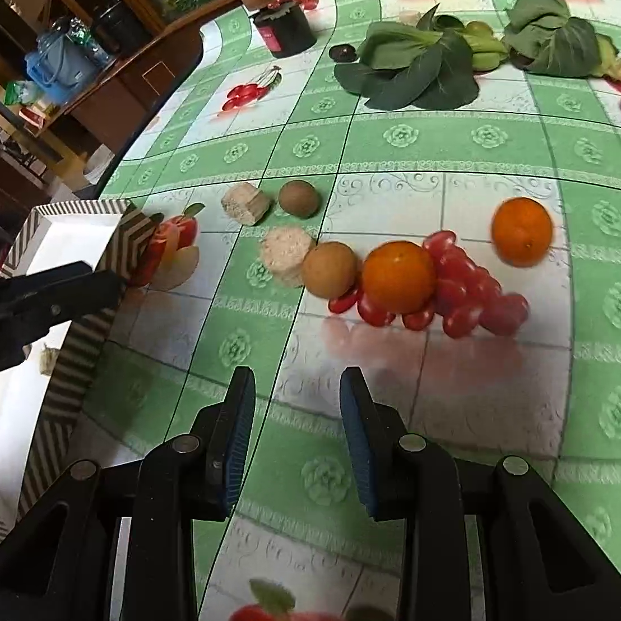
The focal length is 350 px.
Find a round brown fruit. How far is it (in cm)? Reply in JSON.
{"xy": [330, 265], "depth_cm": 15.6}
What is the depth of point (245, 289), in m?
0.201
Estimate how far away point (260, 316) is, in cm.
18.9
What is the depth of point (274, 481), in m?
0.144
